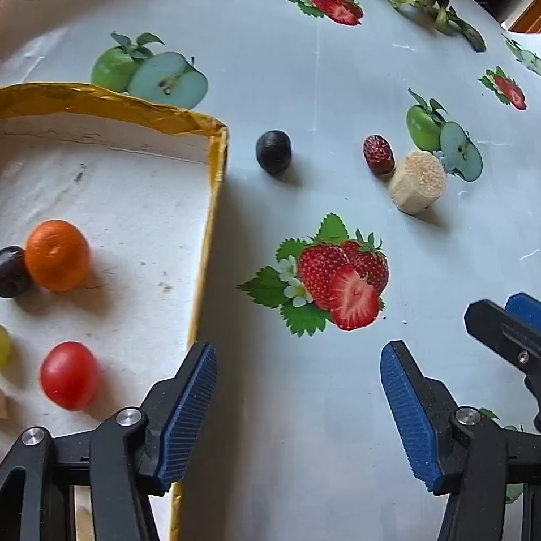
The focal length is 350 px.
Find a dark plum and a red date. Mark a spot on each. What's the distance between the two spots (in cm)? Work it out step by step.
Dark plum: at (273, 151), depth: about 20.7 cm
Red date: at (377, 154), depth: about 23.5 cm
Difference in the image plane: about 7.2 cm
Depth difference = 23.5 - 20.7 = 2.8 cm
Total distance = sqrt(difference in the image plane^2 + depth difference^2) = sqrt(7.2^2 + 2.8^2) = 7.7 cm
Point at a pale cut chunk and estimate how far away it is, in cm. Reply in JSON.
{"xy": [417, 183], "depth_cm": 22.4}
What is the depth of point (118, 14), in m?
0.207
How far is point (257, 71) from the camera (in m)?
0.234
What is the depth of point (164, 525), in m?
0.127
